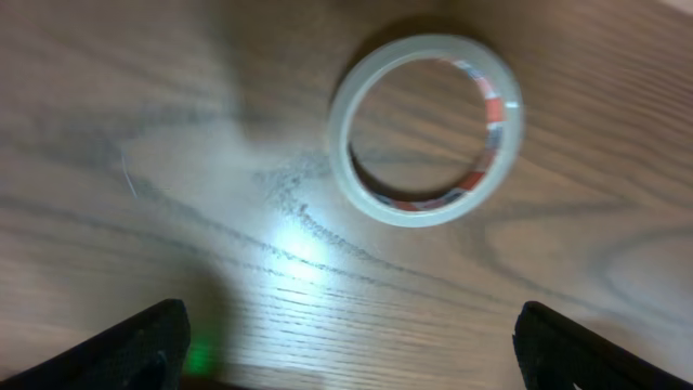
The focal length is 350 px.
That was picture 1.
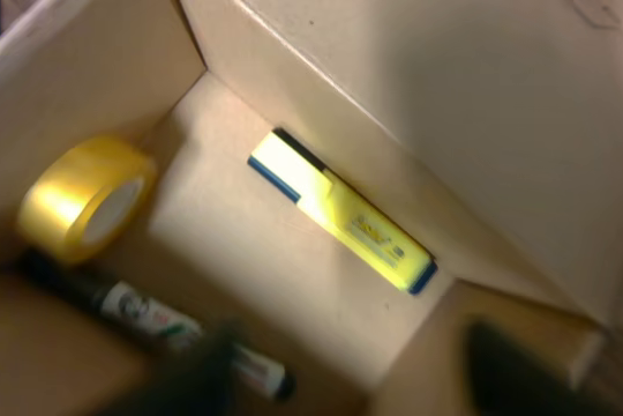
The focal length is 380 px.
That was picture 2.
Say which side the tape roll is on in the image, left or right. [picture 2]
left
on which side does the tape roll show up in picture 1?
right
